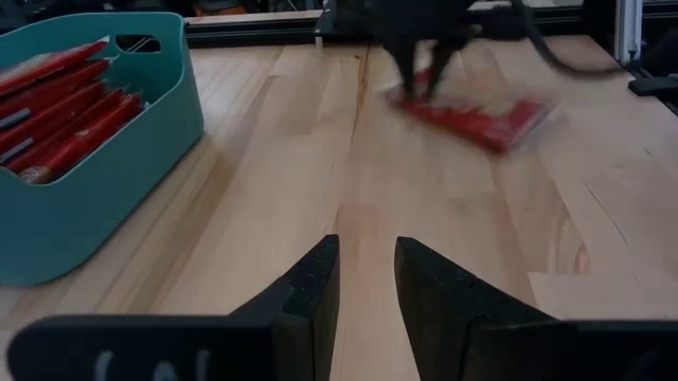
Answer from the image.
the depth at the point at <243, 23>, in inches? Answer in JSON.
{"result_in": 24.5}
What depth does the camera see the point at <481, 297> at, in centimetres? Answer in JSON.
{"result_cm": 6.6}
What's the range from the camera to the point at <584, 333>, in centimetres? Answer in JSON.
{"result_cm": 3.5}
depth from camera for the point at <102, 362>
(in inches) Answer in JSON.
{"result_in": 1.4}
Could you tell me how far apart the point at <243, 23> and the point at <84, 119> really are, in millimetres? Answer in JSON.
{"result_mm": 402}
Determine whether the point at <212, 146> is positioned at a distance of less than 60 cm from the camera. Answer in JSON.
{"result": true}
